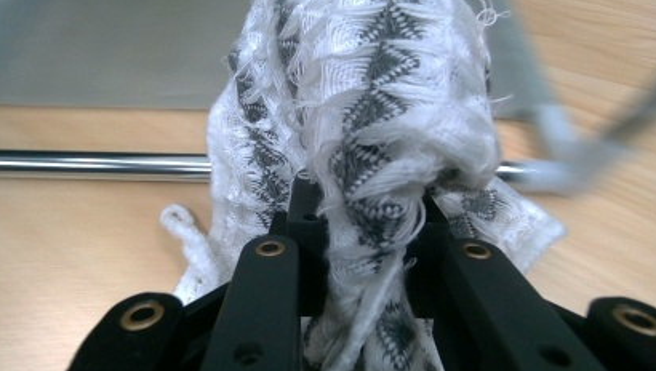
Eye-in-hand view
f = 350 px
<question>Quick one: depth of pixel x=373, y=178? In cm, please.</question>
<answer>6.7 centimetres</answer>
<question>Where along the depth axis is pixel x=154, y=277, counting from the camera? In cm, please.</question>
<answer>10.3 centimetres</answer>
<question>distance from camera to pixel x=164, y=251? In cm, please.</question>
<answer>10.7 centimetres</answer>
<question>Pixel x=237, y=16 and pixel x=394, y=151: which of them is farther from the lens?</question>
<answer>pixel x=237, y=16</answer>
